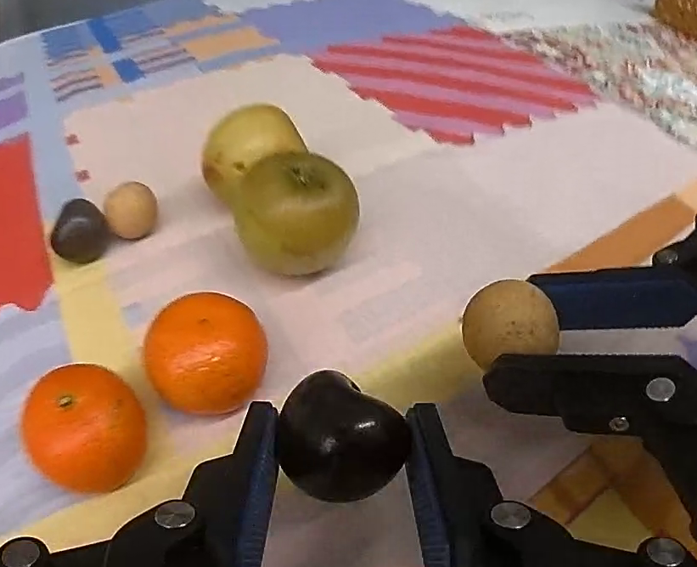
The distance from the camera to the surface at [111, 205] is 21.4 centimeters.
From the camera's viewpoint, the farther of the surface at [653, 566] and the surface at [358, 246] is the surface at [358, 246].
Taking depth into account, the surface at [599, 555] and the surface at [66, 57] are 52.4 centimeters apart.
